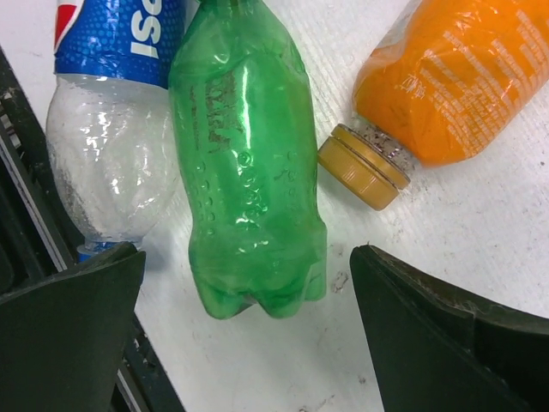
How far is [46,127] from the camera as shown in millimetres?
155

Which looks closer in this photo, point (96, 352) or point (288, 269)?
point (96, 352)

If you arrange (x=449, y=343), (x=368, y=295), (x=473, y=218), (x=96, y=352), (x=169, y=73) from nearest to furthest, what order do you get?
(x=449, y=343)
(x=96, y=352)
(x=368, y=295)
(x=169, y=73)
(x=473, y=218)

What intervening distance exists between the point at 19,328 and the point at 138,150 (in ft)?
0.347

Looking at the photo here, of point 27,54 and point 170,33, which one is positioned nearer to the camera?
point 170,33

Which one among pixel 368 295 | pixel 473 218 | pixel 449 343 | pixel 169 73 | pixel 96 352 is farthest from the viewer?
pixel 473 218

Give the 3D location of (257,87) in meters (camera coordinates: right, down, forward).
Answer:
(-0.006, -0.045, 0.141)

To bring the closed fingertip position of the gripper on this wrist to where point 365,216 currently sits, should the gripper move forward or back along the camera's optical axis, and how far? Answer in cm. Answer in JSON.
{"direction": "forward", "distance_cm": 4.2}

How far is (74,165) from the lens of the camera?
15.6 cm

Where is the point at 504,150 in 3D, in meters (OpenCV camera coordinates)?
(0.111, -0.027, 0.185)

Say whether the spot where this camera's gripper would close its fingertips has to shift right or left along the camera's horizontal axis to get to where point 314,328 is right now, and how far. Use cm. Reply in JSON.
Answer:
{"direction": "right", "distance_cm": 3.2}

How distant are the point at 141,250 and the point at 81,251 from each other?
3.8 centimetres

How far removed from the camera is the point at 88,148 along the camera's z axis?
154mm

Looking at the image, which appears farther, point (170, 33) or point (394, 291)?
point (170, 33)

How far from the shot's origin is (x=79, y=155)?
155 millimetres

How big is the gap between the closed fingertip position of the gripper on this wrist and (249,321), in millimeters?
66

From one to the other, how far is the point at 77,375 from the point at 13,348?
3.1cm

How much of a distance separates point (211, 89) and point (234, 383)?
15.2 centimetres

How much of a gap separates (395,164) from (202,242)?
0.278ft

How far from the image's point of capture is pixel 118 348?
123 mm

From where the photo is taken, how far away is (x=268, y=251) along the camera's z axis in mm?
145

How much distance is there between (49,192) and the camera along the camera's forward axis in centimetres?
22.1

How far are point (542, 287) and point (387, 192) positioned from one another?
9.7cm

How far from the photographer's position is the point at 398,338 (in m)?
0.108

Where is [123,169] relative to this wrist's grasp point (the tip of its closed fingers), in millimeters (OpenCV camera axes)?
(-55, -34, 12)

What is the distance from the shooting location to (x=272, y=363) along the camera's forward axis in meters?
0.198

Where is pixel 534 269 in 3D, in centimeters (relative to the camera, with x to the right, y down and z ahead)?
(12.5, 3.0, 18.5)
